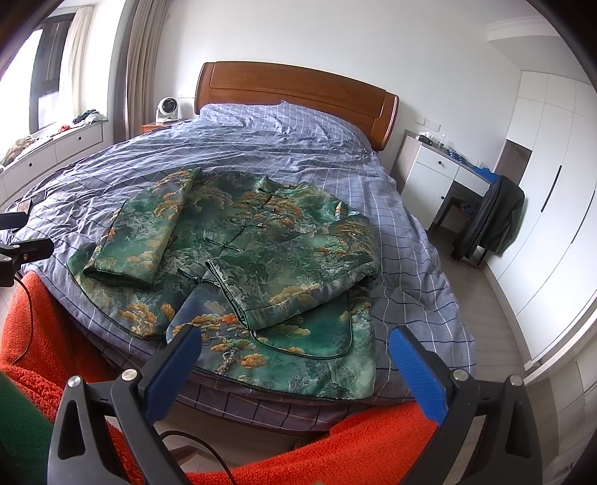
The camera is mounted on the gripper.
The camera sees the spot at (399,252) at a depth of 0.541 m.
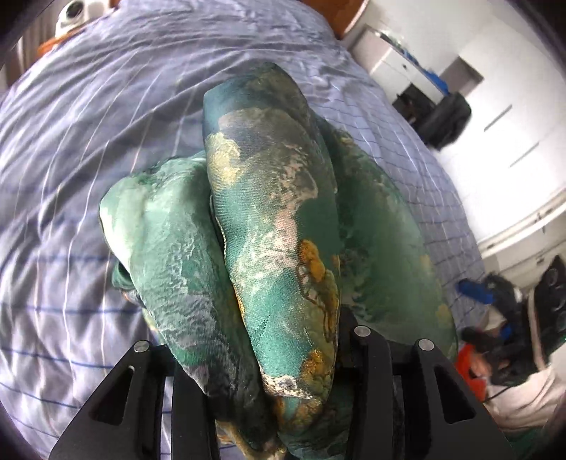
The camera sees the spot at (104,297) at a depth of 0.150 m.
